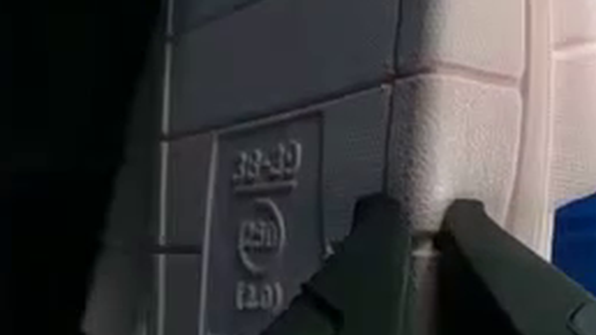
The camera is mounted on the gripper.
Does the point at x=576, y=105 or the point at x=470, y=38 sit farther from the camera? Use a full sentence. Of the point at x=576, y=105 and the point at x=470, y=38, the camera is farther from the point at x=576, y=105.
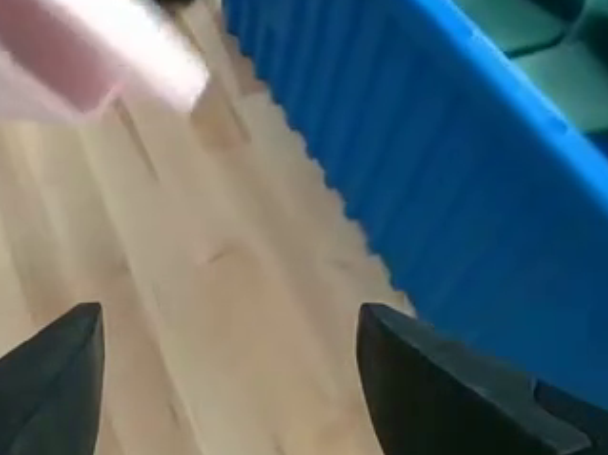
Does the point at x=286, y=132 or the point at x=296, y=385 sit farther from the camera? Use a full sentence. Of the point at x=286, y=132 and the point at x=296, y=385, the camera is farther from the point at x=286, y=132.
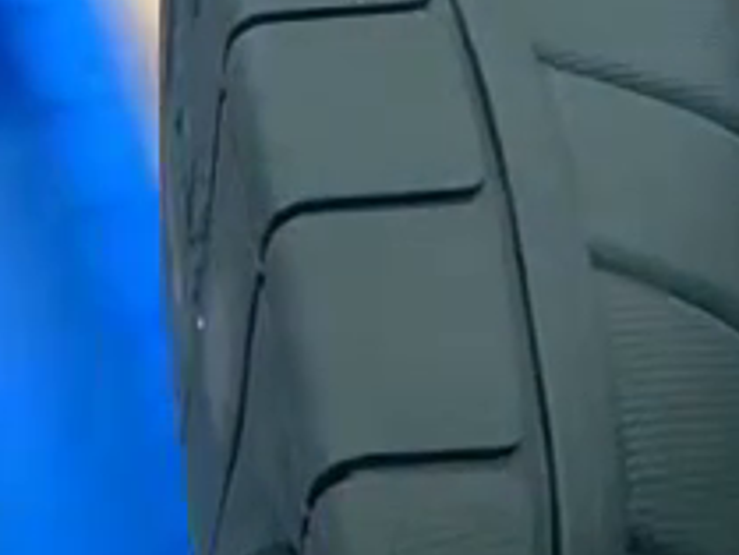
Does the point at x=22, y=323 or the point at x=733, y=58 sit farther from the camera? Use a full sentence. Of the point at x=22, y=323 and the point at x=733, y=58, the camera is farther from the point at x=22, y=323.
